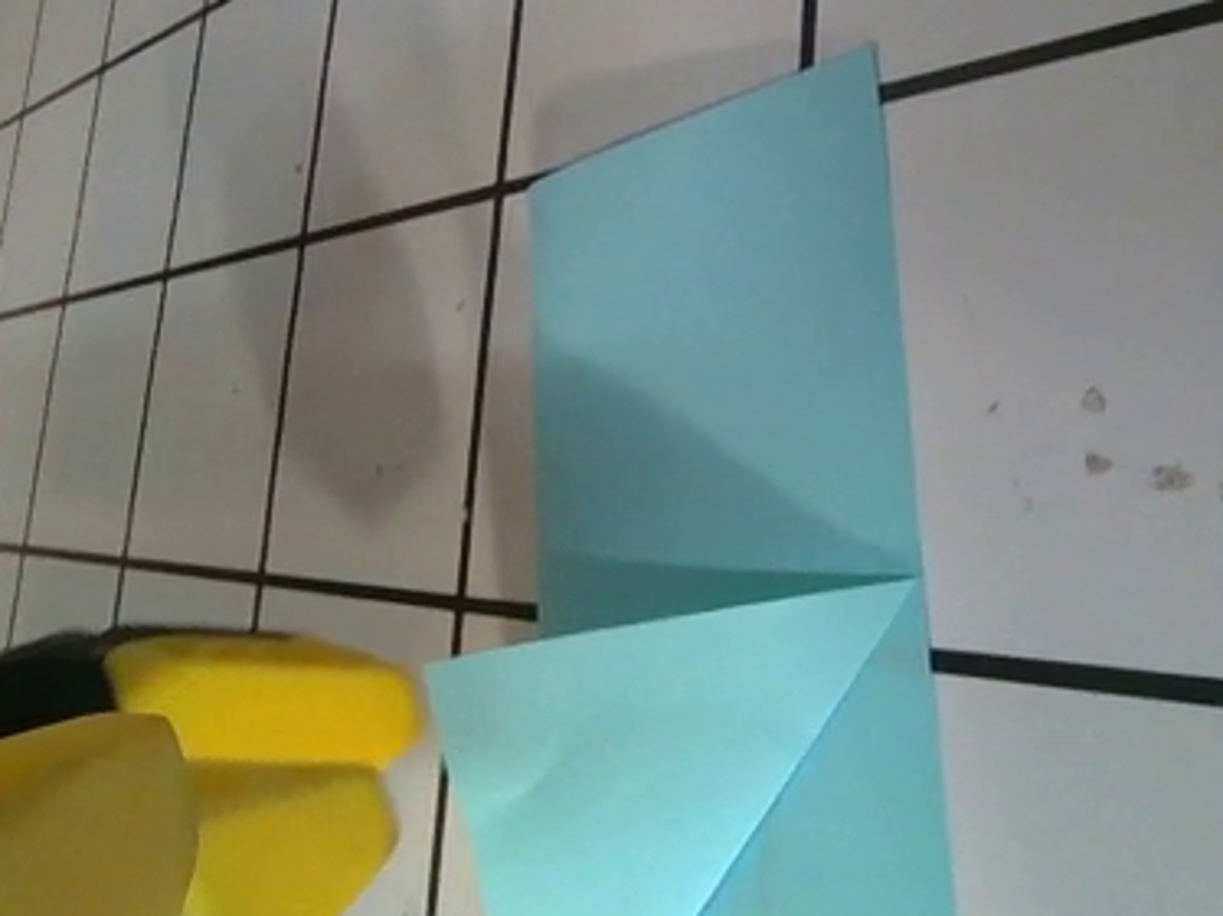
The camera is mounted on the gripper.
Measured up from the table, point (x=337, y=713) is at 3.5 centimetres.
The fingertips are 10.7 centimetres off the table.
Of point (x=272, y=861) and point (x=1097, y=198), point (x=1097, y=198) is lower.
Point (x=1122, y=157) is 0.0 centimetres above the table.
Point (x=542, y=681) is 1.8 centimetres above the table.
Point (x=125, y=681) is 7.2 centimetres above the table.
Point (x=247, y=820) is 8.0 centimetres above the table.
